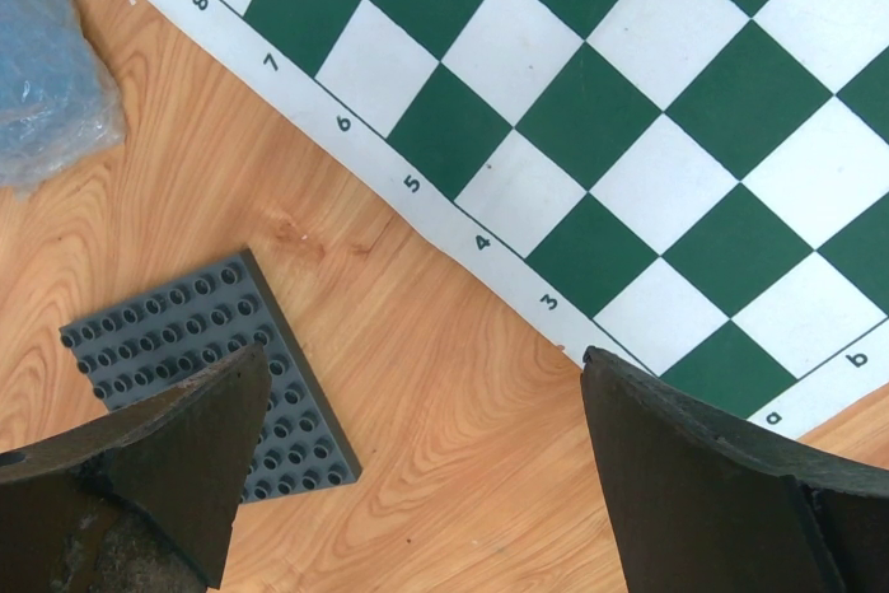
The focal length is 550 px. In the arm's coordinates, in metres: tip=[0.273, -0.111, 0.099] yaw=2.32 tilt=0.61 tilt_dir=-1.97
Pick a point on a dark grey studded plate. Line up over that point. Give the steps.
Dark grey studded plate: pixel (155, 337)
Where the gripper would land: (483, 268)
Gap right in the picture ≈ -0.161 m
Gap up in the picture ≈ -0.048 m
Picture right, in the arm's axes = (cos(yaw), sin(yaw)) = (cos(2.32), sin(2.32)) = (-0.681, 0.732)
Picture up, in the arm's axes = (-sin(yaw), cos(yaw)) = (-0.732, -0.681)
Move = gap right × picture right + gap up × picture up = -0.161 × (-0.681, 0.732) + (-0.048) × (-0.732, -0.681) = (0.145, -0.085) m
New position = tip + move = (0.273, -0.111) + (0.145, -0.085) = (0.418, -0.196) m
Length of the move = √(0.145² + (-0.085)²) = 0.168 m
Already lined up (within 0.02 m)? 0.168 ≥ 0.02, so no
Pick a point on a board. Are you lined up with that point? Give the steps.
Board: pixel (664, 148)
Where the gripper would land: (483, 268)
Gap right in the picture ≈ 0.063 m
Gap up in the picture ≈ 0.050 m
Picture right, in the arm's axes = (cos(yaw), sin(yaw)) = (cos(2.32), sin(2.32)) = (-0.681, 0.732)
Picture up, in the arm's axes = (-sin(yaw), cos(yaw)) = (-0.732, -0.681)
Move = gap right × picture right + gap up × picture up = 0.063 × (-0.681, 0.732) + 0.050 × (-0.732, -0.681) = (-0.080, 0.012) m
New position = tip + move = (0.273, -0.111) + (-0.080, 0.012) = (0.193, -0.099) m
Length of the move = √((-0.080)² + 0.012²) = 0.081 m
Lined up (within 0.02 m)? 0.081 ≥ 0.02, so no
